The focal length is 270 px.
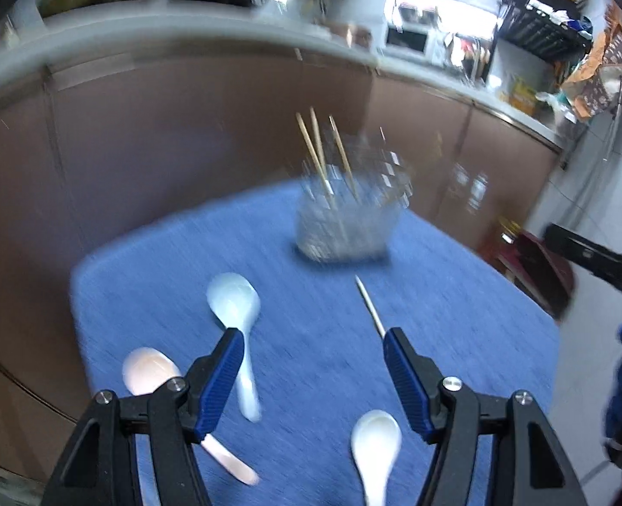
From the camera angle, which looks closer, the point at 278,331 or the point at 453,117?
the point at 278,331

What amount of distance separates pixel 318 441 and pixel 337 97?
2.952ft

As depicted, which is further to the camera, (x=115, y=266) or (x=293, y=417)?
(x=115, y=266)

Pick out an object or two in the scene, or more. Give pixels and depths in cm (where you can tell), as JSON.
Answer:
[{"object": "pink spoon", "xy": [150, 375], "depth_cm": 18.4}, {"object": "pale blue spoon", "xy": [236, 312], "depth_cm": 26.1}, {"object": "clear holder", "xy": [344, 226]}, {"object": "white spoon", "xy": [376, 446], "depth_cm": 17.4}, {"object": "blue cloth", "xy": [318, 317], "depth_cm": 28.6}]

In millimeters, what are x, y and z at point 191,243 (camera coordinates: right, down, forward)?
(-169, -15, 347)

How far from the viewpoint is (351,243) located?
346 mm

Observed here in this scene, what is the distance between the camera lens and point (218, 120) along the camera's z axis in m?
0.412

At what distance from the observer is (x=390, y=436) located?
0.593ft

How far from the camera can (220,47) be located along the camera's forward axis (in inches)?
12.48

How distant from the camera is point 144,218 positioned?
0.363 meters

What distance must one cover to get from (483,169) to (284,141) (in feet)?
2.859

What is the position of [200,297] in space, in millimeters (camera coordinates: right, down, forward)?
(-127, 50, 281)

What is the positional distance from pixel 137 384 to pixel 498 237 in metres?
1.278

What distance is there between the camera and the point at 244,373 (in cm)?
21.6

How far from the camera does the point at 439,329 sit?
0.960 ft

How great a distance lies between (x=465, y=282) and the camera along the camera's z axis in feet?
1.214

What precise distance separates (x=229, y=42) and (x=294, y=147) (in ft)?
1.255

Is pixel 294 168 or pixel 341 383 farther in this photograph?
pixel 294 168
